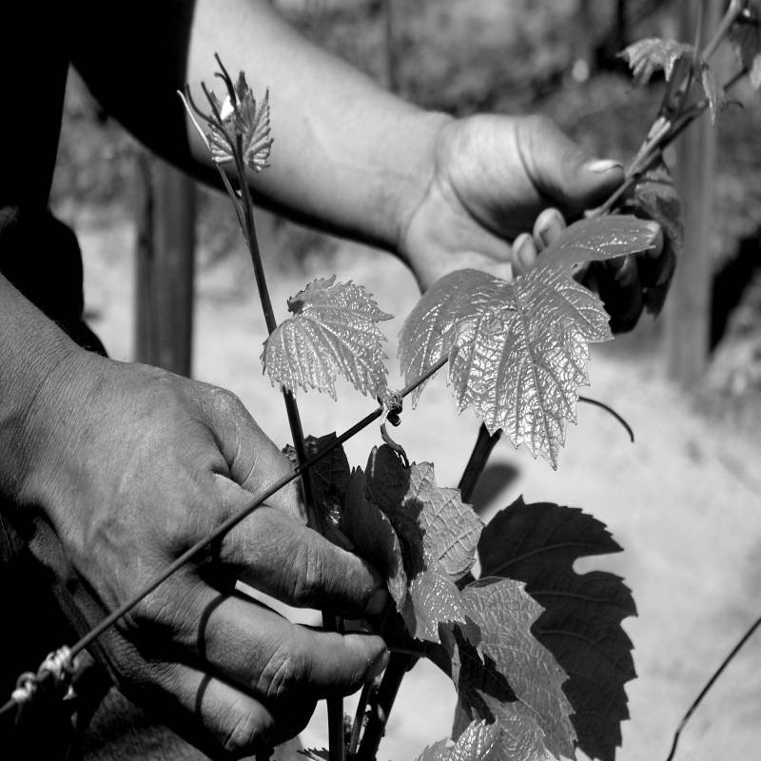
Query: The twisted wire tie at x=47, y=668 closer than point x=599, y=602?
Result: Yep
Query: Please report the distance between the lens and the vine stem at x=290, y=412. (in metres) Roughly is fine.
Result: It's about 0.60 metres away.
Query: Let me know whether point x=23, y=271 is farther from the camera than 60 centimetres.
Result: Yep
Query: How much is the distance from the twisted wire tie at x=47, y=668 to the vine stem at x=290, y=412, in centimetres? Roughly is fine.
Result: Approximately 12 centimetres.
